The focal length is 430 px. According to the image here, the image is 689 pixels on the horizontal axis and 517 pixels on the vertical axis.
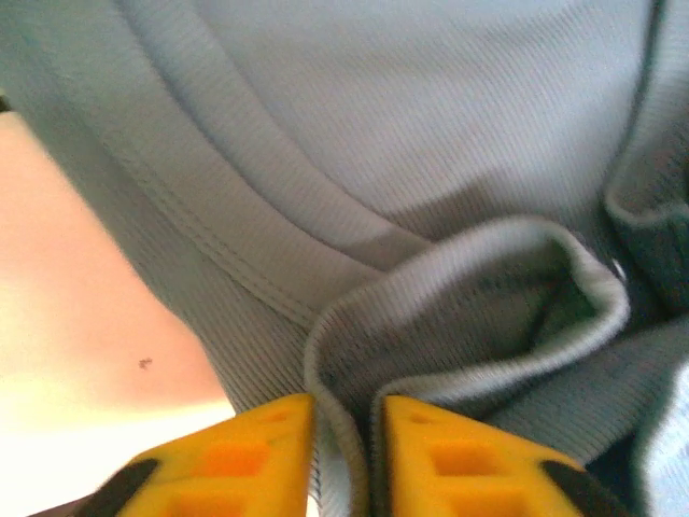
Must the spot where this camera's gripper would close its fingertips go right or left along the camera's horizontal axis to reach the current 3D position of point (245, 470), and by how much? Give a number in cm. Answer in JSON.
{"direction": "left", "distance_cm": 1.8}

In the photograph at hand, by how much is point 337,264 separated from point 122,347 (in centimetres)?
5.8

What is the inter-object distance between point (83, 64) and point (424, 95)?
8.3 centimetres

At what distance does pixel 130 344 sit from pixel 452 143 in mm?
97

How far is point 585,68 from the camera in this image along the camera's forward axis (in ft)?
0.374

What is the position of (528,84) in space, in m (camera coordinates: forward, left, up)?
(0.112, -0.049, 0.047)

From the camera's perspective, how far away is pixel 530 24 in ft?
0.364

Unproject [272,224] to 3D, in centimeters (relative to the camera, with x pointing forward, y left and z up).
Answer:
(10.5, 1.7, 0.9)

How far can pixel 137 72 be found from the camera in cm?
10.0

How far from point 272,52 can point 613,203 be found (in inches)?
3.85

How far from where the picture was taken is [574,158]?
11.6 cm

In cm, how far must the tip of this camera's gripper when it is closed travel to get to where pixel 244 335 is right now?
3.0

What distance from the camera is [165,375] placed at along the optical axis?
4.27 inches

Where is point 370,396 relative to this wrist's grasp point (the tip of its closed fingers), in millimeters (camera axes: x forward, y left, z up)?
(3, -5, 3)

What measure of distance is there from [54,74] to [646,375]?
14.5 cm

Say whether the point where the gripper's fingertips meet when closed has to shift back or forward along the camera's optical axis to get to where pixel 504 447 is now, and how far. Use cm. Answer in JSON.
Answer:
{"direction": "back", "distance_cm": 2.5}

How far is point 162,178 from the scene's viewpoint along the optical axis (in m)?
0.103

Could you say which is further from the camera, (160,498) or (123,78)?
(123,78)

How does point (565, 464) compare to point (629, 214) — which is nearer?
point (565, 464)

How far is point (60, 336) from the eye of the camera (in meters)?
0.104

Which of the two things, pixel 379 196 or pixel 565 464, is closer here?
pixel 565 464

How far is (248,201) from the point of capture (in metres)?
0.105

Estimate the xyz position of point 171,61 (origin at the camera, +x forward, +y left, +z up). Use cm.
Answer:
(10.1, 4.1, 4.8)

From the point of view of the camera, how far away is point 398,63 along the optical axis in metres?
0.108

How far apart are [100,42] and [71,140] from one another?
0.024 metres
